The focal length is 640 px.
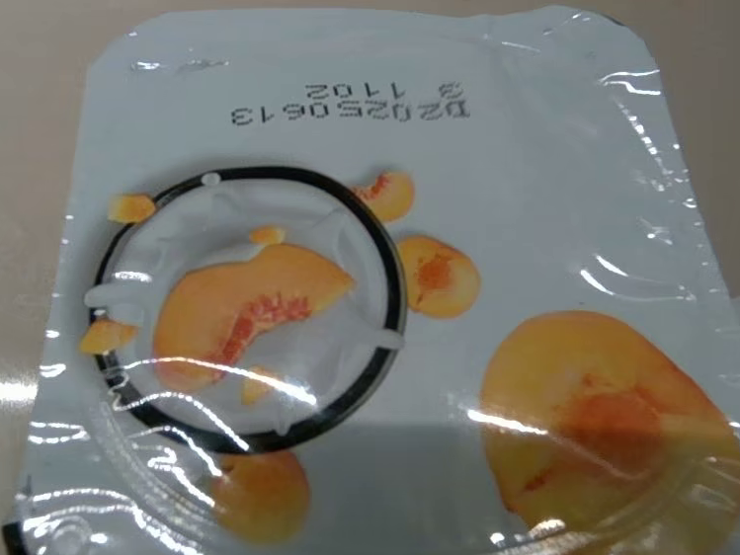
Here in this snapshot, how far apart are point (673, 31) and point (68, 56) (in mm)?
147

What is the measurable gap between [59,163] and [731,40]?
0.163 m

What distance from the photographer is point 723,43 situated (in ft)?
0.558

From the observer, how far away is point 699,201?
0.474 ft

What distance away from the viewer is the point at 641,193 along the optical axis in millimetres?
131

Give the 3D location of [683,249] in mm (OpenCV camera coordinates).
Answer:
(58, -5, 130)

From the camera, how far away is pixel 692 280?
125mm

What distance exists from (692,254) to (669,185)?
1.6 cm

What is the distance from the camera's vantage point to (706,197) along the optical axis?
14.7 cm

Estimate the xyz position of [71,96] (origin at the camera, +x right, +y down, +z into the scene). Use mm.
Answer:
(-67, -41, 136)

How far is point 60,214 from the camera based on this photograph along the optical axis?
0.125m

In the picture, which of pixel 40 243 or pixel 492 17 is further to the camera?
pixel 492 17

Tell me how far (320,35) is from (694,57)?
0.092 m

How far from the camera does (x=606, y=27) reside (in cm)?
16.3

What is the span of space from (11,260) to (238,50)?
0.209ft

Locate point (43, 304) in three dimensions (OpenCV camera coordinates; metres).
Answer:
(-0.063, 0.005, 0.117)

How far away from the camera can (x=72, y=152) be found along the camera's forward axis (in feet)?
0.430

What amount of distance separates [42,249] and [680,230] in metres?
0.124

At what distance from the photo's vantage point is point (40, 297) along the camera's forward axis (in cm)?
11.8
